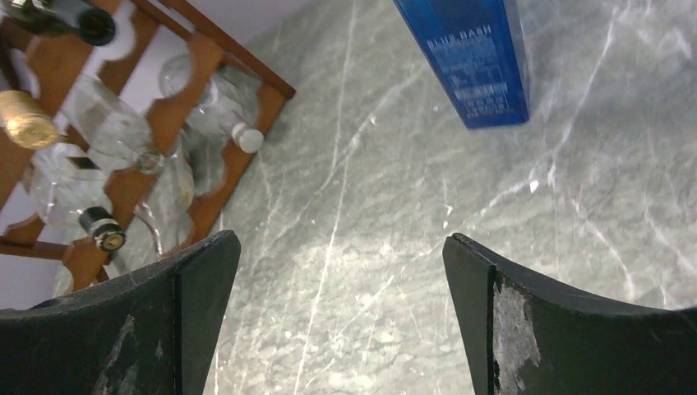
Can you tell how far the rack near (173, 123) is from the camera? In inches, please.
16.3 inches

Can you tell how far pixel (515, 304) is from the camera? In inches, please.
3.3 inches

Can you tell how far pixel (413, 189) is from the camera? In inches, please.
14.7 inches

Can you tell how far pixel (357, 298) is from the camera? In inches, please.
14.6 inches

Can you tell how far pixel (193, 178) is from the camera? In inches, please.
22.5 inches

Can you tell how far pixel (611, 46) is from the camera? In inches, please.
12.4 inches

